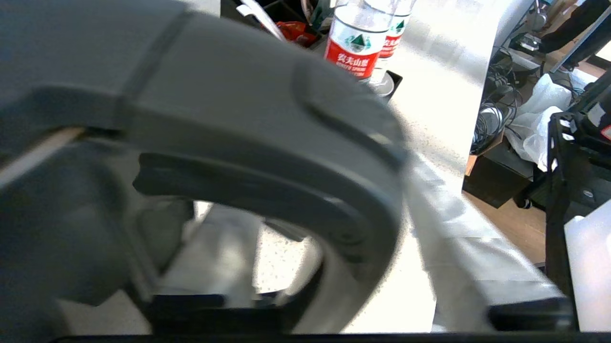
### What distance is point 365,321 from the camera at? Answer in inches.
10.0 inches.

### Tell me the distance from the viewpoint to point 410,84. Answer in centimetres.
53.3 centimetres.

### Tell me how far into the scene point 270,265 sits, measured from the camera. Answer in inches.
10.5 inches.

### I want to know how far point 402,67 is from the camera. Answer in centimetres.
56.7 centimetres.

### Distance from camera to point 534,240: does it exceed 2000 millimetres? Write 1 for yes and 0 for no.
0

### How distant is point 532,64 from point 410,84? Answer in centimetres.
223.1 centimetres.

